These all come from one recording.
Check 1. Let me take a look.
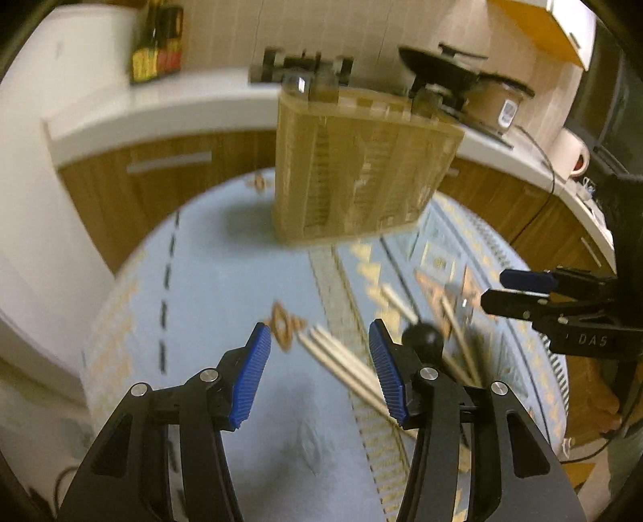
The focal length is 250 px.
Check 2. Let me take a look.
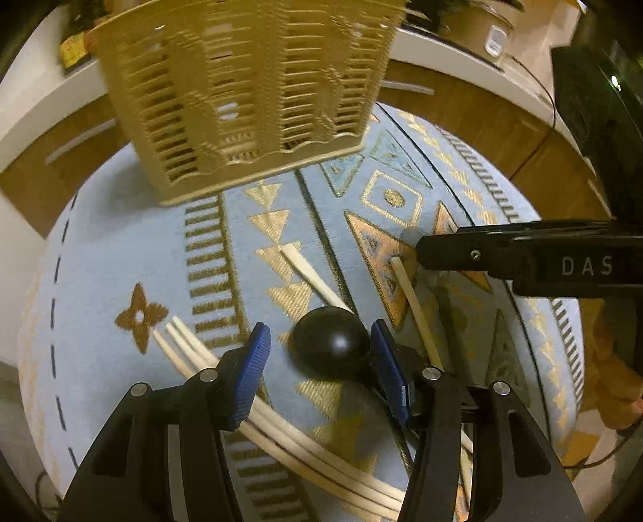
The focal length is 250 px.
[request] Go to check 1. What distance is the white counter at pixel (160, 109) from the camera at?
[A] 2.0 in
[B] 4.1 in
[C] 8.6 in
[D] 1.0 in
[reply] [C] 8.6 in
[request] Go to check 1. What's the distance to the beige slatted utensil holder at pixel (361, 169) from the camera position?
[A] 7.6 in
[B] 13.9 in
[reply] [A] 7.6 in
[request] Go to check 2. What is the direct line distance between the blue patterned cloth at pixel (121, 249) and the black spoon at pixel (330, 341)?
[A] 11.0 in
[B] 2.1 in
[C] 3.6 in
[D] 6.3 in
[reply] [D] 6.3 in
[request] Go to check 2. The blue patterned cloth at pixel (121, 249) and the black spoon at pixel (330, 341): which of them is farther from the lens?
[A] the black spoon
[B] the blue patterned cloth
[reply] [B] the blue patterned cloth
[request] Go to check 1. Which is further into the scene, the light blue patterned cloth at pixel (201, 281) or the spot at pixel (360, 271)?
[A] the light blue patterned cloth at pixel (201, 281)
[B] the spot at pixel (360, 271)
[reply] [B] the spot at pixel (360, 271)
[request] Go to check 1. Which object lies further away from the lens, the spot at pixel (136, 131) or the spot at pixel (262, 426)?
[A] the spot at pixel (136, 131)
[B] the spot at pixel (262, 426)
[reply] [A] the spot at pixel (136, 131)
